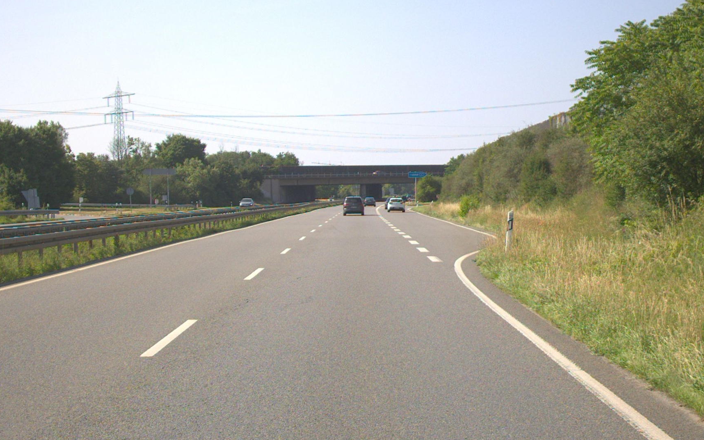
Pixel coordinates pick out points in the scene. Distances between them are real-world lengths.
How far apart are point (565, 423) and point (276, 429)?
76.4 inches

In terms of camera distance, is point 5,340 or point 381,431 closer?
point 381,431

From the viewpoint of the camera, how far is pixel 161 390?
36.3 feet

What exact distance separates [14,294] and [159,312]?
4061 mm

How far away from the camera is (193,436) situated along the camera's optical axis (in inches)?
353

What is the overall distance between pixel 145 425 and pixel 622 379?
173 inches

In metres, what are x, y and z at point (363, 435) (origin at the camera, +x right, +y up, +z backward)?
(0.08, -1.37, -9.06)

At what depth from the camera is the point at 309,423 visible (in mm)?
9551

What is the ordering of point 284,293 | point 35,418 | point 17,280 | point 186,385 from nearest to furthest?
1. point 35,418
2. point 186,385
3. point 284,293
4. point 17,280

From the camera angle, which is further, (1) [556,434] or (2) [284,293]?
(2) [284,293]

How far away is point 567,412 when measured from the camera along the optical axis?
1008 cm

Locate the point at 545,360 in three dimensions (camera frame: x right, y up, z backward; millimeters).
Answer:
(1810, -1310, -13141)

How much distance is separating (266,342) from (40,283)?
10.8m

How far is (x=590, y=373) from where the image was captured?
40.0 ft

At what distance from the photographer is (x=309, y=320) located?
56.4ft

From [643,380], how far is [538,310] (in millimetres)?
7004

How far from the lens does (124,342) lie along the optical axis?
1451 centimetres

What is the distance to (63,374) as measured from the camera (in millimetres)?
11901

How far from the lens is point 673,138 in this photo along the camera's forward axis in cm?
3228

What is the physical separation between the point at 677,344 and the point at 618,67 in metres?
34.3

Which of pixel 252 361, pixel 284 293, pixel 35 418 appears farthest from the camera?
pixel 284 293

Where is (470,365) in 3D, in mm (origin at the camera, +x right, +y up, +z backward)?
(1069, -1306, -12691)
